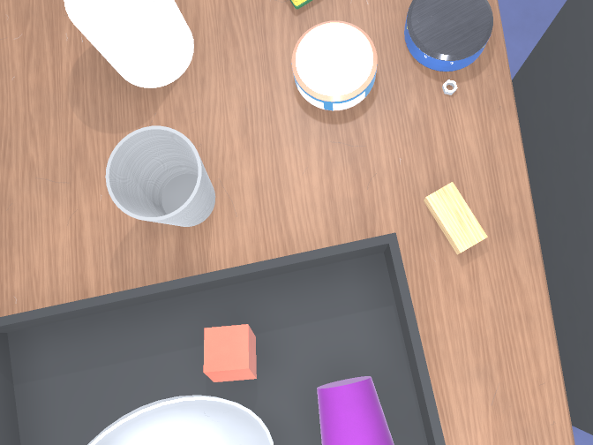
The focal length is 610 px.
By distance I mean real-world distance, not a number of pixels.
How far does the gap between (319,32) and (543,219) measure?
3.313 ft

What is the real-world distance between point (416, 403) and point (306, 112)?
0.31 metres

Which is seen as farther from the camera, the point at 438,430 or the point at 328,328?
the point at 328,328

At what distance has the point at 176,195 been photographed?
620mm

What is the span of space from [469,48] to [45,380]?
1.732 ft

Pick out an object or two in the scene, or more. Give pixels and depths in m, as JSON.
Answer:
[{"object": "block", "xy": [229, 353], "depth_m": 0.537}, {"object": "cup", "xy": [160, 177], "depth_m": 0.605}, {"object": "can", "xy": [334, 65], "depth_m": 0.596}]

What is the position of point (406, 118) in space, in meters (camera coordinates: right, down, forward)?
(0.112, -0.106, 0.618)

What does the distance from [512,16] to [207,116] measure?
48.44 inches

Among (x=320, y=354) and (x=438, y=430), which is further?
(x=320, y=354)

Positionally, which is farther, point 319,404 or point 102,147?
point 102,147

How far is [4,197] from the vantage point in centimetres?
63.9

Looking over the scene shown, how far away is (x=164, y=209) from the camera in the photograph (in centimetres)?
61.9

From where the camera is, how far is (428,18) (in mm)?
596

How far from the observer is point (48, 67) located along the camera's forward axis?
2.162 feet

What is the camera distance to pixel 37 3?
2.206 ft

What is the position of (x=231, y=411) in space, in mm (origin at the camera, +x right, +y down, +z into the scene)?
(-57, 165, 531)

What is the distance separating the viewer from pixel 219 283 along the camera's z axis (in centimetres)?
56.8

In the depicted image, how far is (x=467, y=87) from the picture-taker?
618 mm
